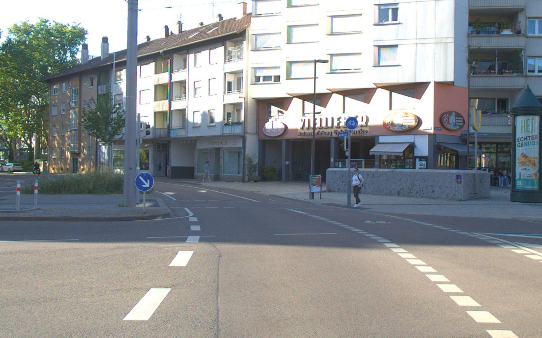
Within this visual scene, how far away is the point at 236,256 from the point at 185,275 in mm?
2011

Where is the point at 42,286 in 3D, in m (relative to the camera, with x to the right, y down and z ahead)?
(-2.91, 1.43, 7.56)

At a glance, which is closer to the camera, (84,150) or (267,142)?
(267,142)

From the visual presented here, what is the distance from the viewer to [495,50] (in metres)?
41.0

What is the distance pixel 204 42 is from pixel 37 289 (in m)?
50.5

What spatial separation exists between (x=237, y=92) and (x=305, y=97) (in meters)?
10.3

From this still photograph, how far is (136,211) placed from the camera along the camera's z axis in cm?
2243

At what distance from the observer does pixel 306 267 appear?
928 centimetres

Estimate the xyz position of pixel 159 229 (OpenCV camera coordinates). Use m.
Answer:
(-3.12, 1.60, 16.36)

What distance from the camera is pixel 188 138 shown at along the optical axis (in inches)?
2284

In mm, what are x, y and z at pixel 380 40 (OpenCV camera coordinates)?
(7547, -8510, 39555)

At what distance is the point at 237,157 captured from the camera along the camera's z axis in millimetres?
53266

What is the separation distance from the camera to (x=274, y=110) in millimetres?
50435

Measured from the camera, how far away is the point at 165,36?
233 feet

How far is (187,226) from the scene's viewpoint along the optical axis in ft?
56.6

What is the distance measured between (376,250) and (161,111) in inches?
2075

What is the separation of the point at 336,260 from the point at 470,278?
7.80 feet

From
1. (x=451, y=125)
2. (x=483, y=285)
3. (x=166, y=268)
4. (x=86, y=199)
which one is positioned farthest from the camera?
(x=451, y=125)

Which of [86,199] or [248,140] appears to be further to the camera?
[248,140]

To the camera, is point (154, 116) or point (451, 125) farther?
point (154, 116)

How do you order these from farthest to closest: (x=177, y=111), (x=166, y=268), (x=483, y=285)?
(x=177, y=111), (x=166, y=268), (x=483, y=285)

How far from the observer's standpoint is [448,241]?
13013 millimetres

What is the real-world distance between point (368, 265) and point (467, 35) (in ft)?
117
